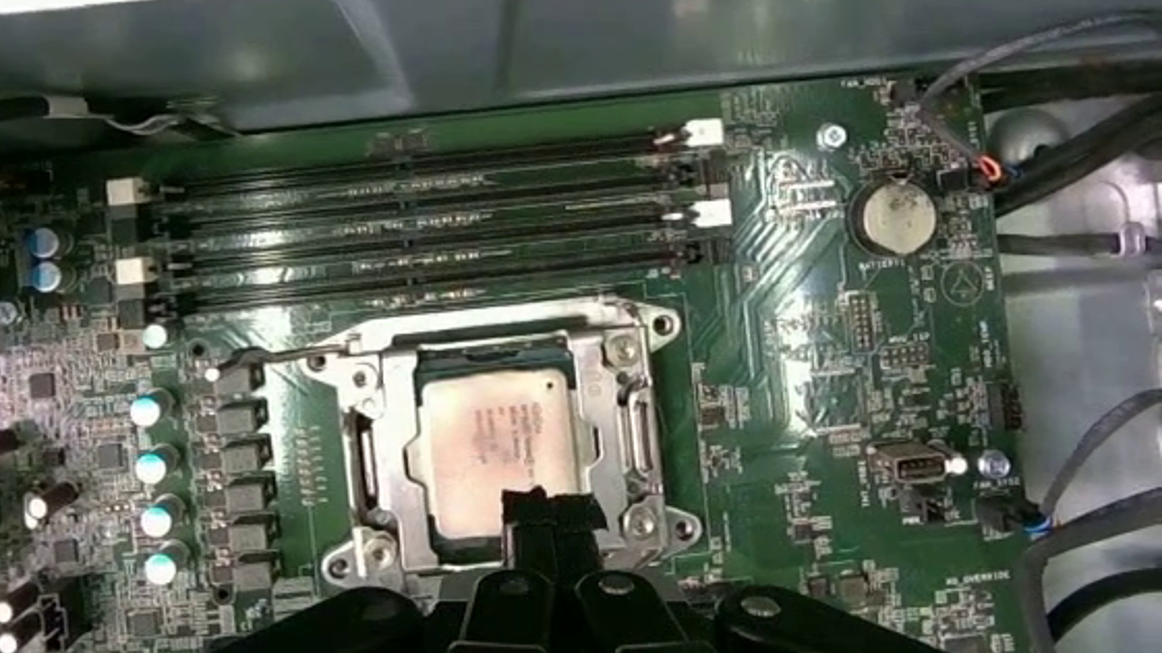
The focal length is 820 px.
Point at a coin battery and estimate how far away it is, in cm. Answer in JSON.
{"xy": [887, 214], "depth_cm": 22.0}
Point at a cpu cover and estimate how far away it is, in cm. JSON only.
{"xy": [380, 440], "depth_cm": 21.5}
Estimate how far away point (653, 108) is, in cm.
22.3
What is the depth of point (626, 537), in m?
0.22
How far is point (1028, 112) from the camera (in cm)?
24.3
